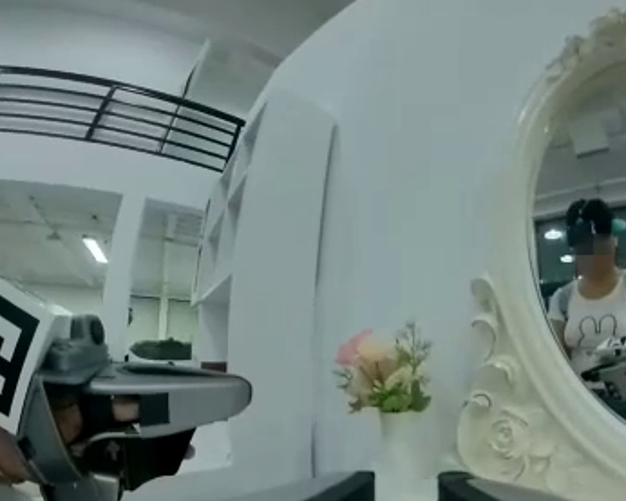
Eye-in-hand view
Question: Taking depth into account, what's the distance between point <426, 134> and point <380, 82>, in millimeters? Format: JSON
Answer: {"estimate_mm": 388}

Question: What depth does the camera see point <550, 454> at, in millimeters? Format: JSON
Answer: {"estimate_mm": 182}

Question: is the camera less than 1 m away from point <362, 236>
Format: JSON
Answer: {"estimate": true}

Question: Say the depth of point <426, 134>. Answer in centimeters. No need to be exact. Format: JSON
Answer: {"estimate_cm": 61}

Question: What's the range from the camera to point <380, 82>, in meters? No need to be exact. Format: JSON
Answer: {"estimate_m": 0.87}

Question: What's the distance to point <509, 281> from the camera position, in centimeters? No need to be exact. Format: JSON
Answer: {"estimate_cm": 30}

